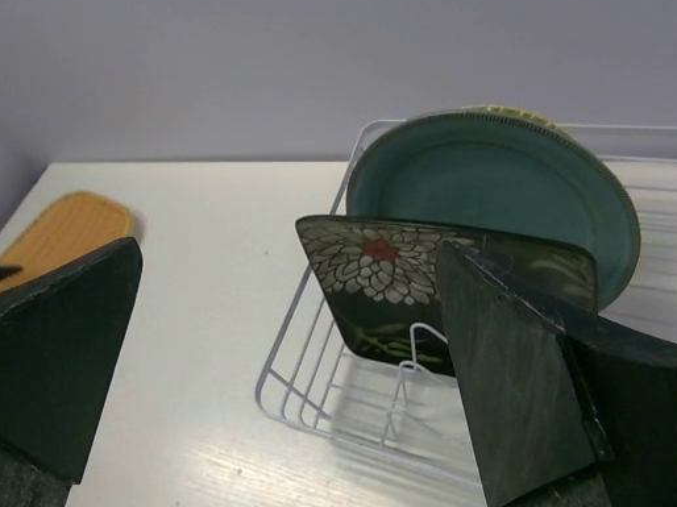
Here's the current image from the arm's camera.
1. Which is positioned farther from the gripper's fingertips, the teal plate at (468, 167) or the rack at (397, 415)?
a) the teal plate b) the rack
b)
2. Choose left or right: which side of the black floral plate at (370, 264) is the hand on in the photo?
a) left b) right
a)
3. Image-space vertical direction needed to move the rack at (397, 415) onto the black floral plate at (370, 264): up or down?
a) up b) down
a)
